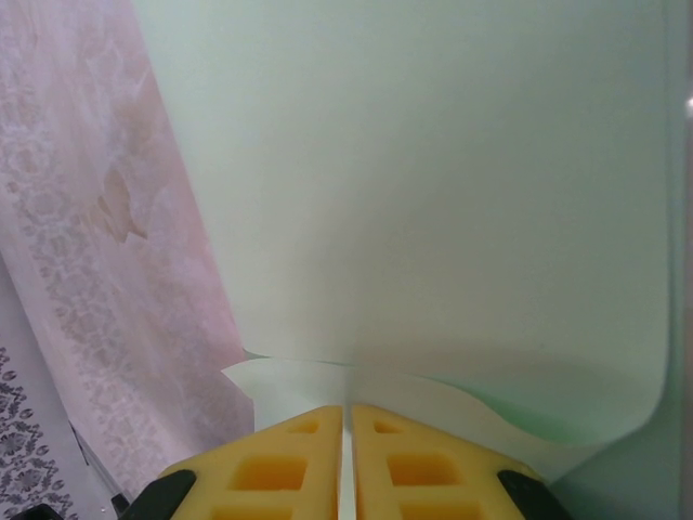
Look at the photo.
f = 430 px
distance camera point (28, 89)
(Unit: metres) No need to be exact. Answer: That's 0.20 m.
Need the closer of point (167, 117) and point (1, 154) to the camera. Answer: That's point (167, 117).
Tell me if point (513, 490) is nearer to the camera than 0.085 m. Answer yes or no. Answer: Yes.
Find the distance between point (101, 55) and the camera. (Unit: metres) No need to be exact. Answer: It's 0.13 m away.
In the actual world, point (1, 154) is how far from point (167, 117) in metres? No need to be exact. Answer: Around 0.28 m.
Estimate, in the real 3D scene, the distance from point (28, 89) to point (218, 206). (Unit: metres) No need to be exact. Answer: Somewhere around 0.16 m.
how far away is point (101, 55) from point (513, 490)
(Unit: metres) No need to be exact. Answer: Straight line: 0.15 m.
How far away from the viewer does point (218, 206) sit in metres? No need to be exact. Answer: Approximately 0.10 m.
